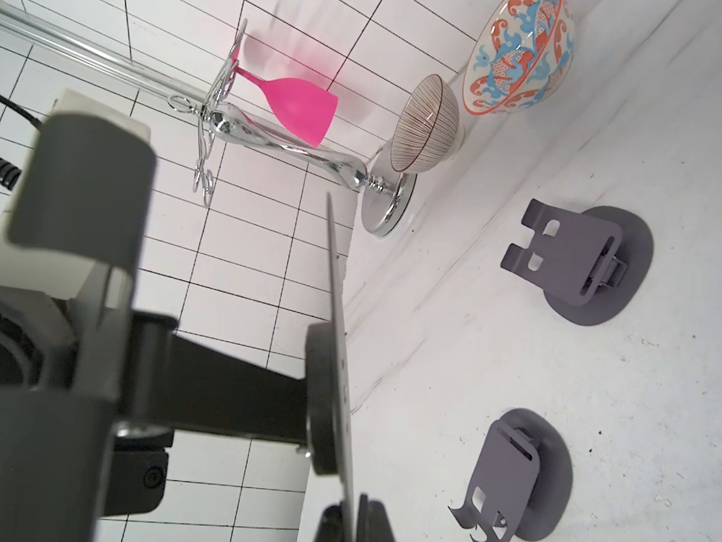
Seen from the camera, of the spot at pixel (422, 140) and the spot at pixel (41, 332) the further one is the spot at pixel (422, 140).
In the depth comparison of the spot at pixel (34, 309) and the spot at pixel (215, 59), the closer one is the spot at pixel (34, 309).
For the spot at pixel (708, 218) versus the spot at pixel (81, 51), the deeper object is the spot at pixel (81, 51).
